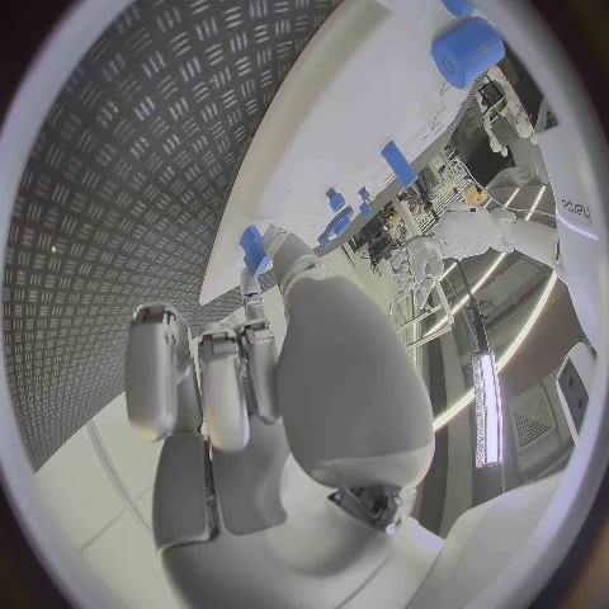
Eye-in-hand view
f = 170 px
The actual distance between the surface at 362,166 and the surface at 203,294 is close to 18.8 cm.
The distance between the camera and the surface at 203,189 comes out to 7.3 cm.
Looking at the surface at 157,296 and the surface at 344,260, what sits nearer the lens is the surface at 157,296.
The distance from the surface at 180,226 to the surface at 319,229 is 21.4 cm.
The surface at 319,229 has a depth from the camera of 26.0 cm.
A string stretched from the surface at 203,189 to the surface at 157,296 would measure 8.0 cm.
